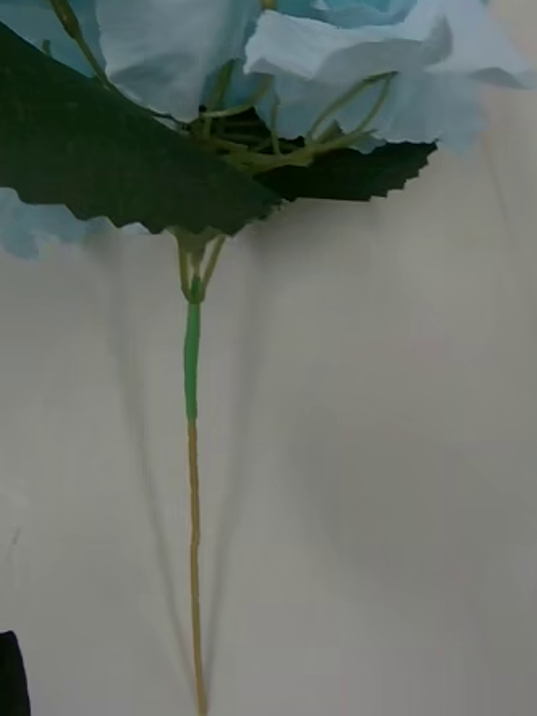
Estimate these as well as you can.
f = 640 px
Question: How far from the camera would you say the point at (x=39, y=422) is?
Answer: About 0.234 m.

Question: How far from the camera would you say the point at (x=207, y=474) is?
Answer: About 0.245 m.

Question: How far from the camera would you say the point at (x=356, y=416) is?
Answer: About 0.249 m.

